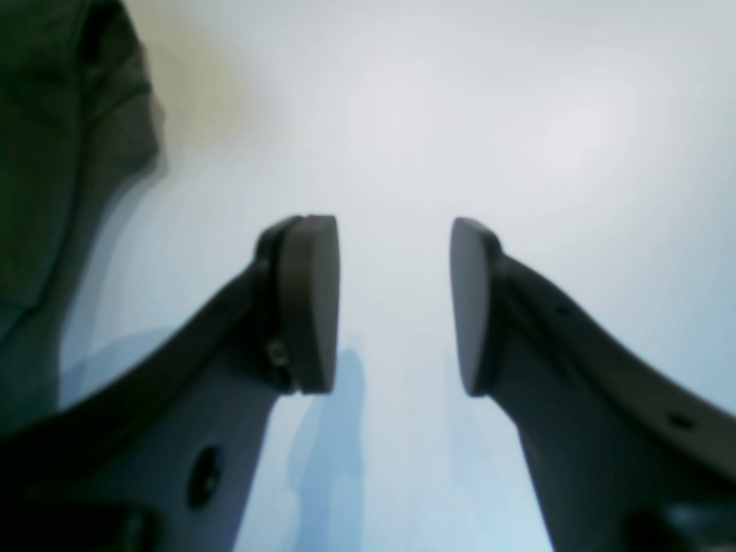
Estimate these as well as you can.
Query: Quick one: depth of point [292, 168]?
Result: 212 mm
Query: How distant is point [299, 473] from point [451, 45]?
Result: 230 mm
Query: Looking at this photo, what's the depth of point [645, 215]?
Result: 218 mm
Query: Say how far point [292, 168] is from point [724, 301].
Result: 237 mm
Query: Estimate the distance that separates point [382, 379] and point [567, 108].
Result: 174 mm
